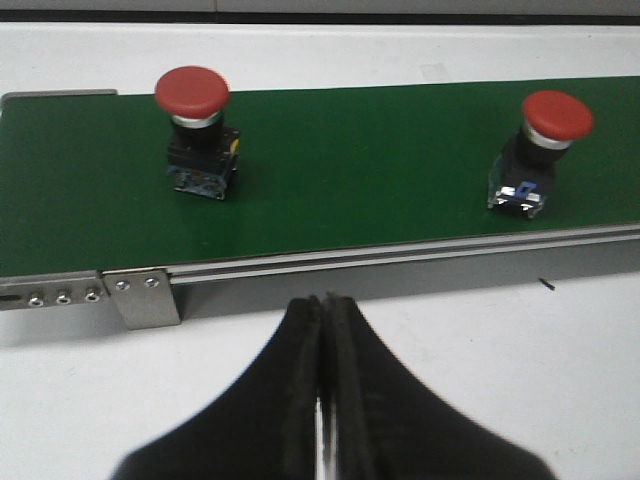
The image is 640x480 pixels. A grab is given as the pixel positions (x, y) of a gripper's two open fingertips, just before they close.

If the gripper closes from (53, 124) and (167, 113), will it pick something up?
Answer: No

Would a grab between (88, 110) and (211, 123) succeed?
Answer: No

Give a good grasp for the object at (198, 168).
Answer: [[142, 134], [251, 124]]

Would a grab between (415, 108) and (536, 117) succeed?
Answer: No

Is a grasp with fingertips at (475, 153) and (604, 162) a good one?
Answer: Yes

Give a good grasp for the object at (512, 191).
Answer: [[488, 127], [585, 173]]

